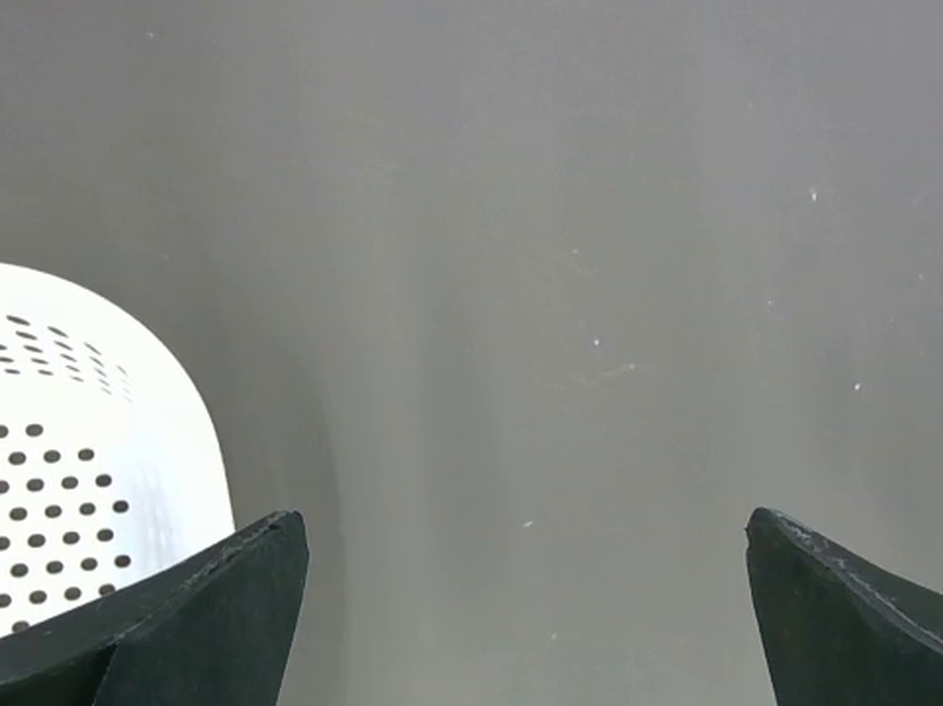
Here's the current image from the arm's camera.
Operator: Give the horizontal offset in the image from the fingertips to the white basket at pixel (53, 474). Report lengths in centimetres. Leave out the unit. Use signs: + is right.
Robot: -18.3
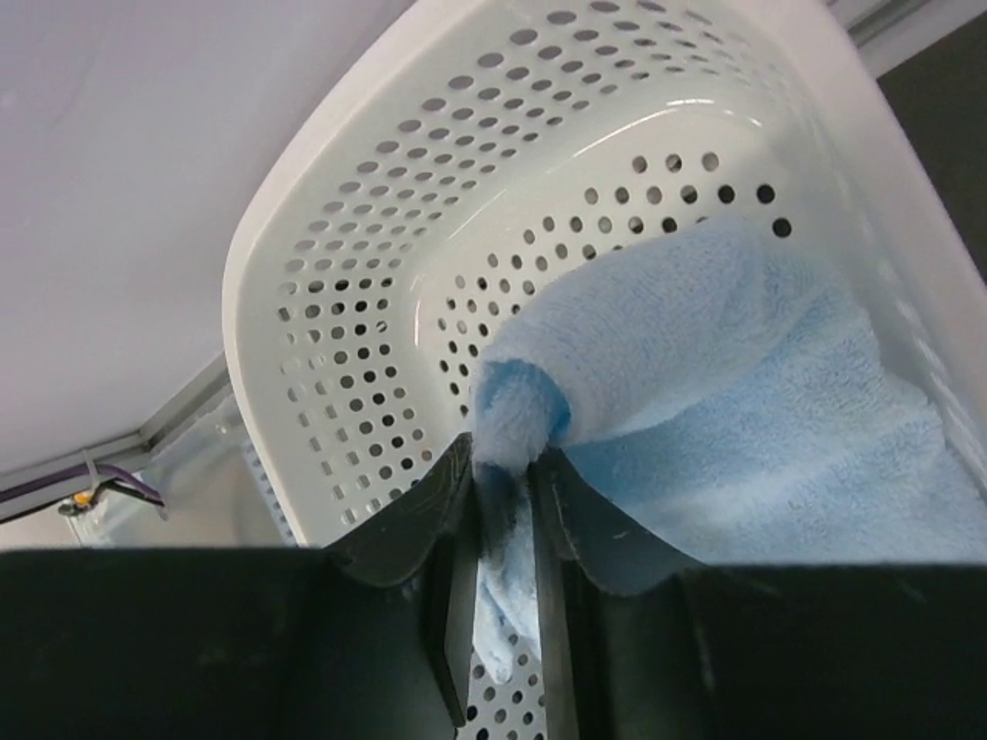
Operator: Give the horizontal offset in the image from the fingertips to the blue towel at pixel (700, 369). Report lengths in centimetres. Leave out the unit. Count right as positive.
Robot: 5.4
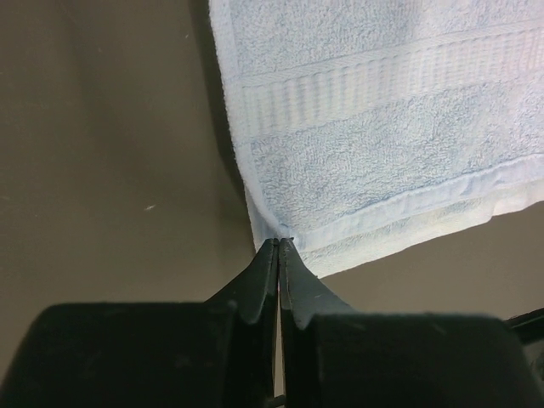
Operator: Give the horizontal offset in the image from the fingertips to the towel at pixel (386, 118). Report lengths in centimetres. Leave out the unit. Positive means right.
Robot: 4.7
